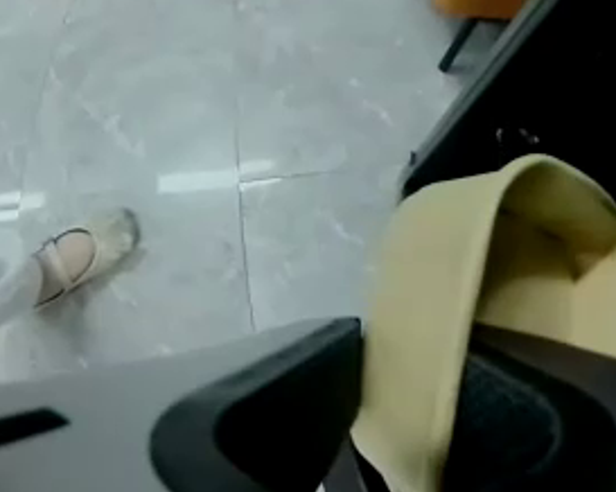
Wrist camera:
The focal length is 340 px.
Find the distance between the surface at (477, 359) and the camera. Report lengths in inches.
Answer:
~3.0 inches
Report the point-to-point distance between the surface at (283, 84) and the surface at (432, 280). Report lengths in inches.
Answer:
~21.3 inches
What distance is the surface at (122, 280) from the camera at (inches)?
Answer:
~19.6 inches
